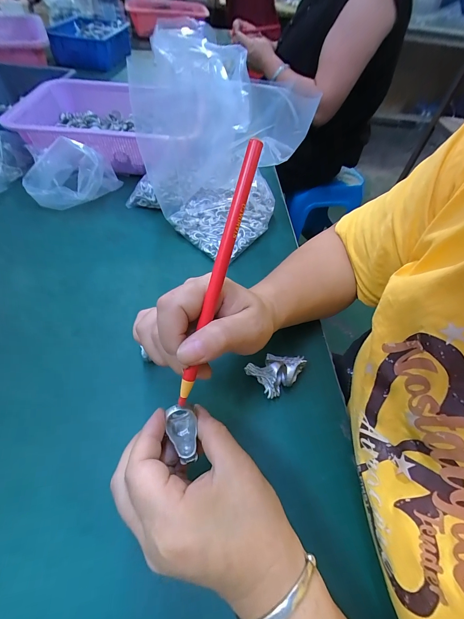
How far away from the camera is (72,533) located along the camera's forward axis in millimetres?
209

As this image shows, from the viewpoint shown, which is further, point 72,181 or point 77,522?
point 72,181

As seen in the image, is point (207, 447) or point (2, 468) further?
point (2, 468)

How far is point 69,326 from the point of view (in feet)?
1.013

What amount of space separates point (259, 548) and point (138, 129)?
652 millimetres

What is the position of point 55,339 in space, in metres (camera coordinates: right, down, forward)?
(-0.192, 0.033, 0.298)

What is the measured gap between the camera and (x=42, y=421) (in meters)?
0.248

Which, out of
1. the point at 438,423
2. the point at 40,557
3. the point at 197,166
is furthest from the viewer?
the point at 197,166

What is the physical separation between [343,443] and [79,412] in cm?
24.7

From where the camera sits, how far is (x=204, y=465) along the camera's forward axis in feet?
0.585

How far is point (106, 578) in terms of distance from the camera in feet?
0.635

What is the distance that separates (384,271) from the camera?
265 mm

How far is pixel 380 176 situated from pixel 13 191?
6.314ft

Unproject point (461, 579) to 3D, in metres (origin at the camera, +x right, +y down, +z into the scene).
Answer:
(0.107, 0.126, 0.128)

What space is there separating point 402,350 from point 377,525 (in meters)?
0.116

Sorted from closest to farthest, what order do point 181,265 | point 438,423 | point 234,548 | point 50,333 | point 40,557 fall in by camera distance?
1. point 234,548
2. point 438,423
3. point 40,557
4. point 50,333
5. point 181,265

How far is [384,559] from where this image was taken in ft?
0.563

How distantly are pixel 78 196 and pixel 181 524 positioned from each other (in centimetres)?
44.3

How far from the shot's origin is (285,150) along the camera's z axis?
329mm

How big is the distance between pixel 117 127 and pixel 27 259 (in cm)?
34.4

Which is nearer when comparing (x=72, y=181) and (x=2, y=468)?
(x=2, y=468)

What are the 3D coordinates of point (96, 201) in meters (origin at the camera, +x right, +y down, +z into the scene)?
(-0.216, -0.172, 0.437)

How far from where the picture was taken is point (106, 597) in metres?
0.188
